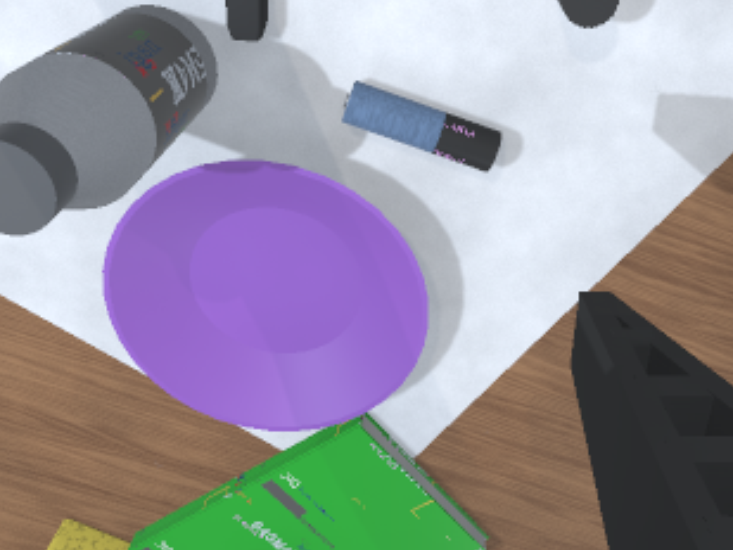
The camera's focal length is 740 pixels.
Prompt: Which object lies further away from the lens, the bottle at (84, 119) or the plate at (266, 295)?
Response: The plate

Prompt: how far away is the battery at (421, 126) from the camera in this shot
Response: Approximately 29.5 cm

Prompt: what depth is the surface at (155, 430) at
Response: Approximately 42.9 cm

Prompt: What distance is there between the plate at (266, 295) and the battery at (421, 126)?
Response: Approximately 12.1 cm

Prompt: How far back from the lens is the surface at (366, 174)?
Response: Approximately 32.9 cm

